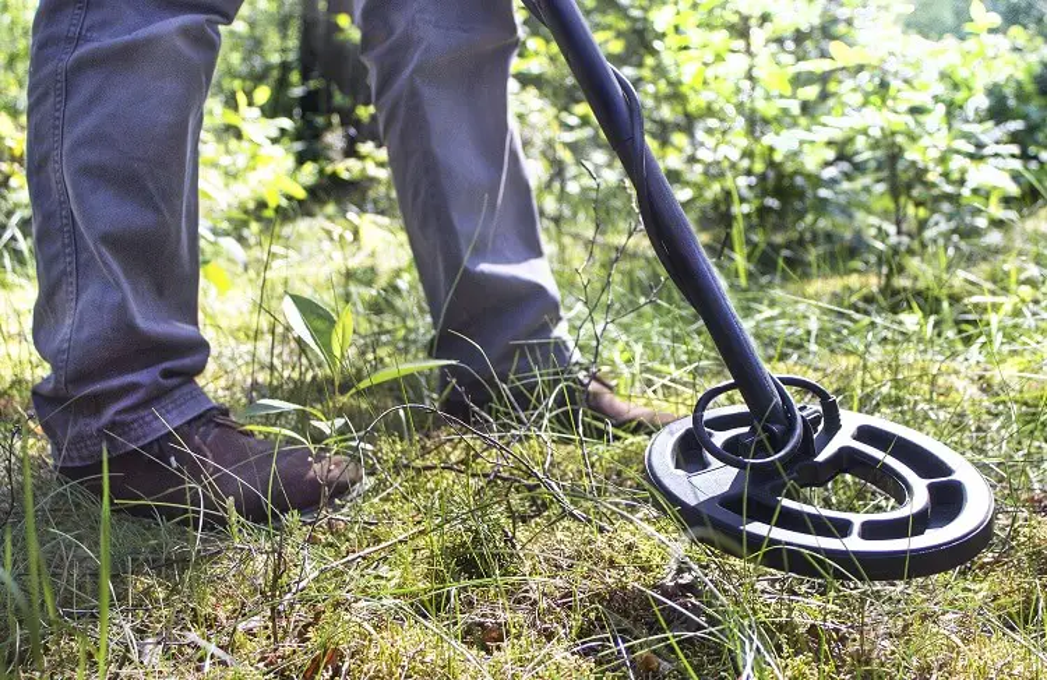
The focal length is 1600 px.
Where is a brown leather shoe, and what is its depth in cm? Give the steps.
Position in the image: (218, 474)
Opposite edges: (59, 471), (360, 474)
Size in the image = √((360 - 59)² + (474 - 471)²) = 301 px
Actual size ≈ 27.7 cm
Depth = focal length · actual size / size in the image = 1600 · 27.7 / 301 = 147.2 cm
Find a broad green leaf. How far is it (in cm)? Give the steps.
Position in the image: (398, 373)
Opposite edges: (349, 391), (457, 362)
Size in the image = √((457 - 349)² + (391 - 362)²) = 112 px
Actual size ≈ 9.0 cm
Depth = focal length · actual size / size in the image = 1600 · 9.0 / 112 = 128.6 cm
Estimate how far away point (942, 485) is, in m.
1.305
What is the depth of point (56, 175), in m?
1.443
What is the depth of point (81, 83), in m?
1.426
